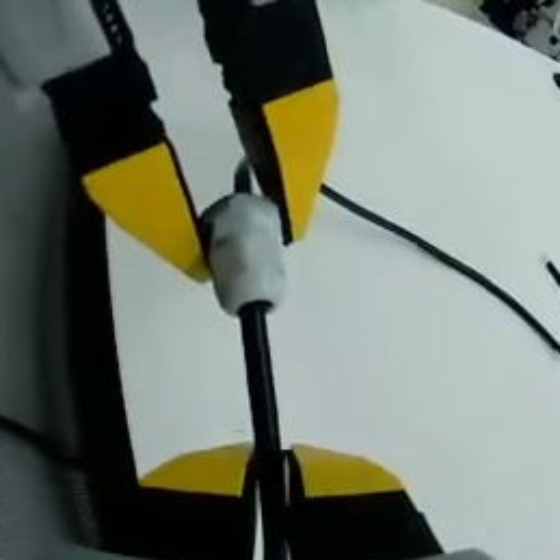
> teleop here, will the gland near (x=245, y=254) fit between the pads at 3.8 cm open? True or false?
True.
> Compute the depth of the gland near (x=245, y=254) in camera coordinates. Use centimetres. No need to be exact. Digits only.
11
